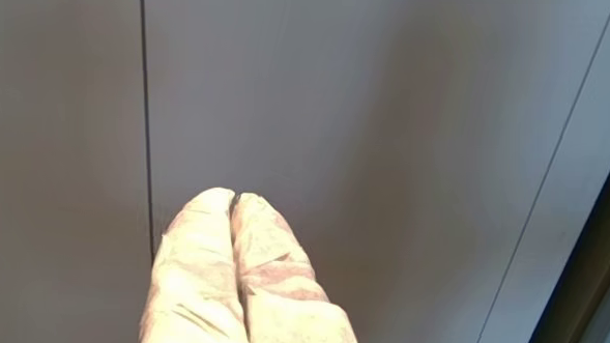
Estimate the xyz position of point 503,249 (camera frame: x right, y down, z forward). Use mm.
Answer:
(244, 100, 918)

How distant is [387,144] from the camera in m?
0.823

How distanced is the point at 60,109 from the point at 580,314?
70.4 centimetres

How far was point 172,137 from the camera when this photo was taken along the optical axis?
80.3 centimetres

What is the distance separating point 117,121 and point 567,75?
486mm

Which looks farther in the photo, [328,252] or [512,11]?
[328,252]

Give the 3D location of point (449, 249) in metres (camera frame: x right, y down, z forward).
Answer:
(0.179, 0.100, 0.915)

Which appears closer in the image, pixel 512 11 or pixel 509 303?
pixel 512 11

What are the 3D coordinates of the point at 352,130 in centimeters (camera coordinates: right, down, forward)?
(4.9, -4.7, 81.0)

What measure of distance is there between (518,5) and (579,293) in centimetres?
41.2

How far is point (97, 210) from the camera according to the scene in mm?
859

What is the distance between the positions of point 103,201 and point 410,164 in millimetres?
379

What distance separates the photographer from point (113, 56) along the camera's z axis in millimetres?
742

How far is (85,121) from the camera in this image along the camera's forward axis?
0.784m

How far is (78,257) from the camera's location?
2.957ft

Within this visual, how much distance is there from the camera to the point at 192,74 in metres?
0.762

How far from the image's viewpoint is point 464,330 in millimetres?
998

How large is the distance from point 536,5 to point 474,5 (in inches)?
2.32

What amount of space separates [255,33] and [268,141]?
0.131 m

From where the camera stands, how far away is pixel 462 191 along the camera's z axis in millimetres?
866
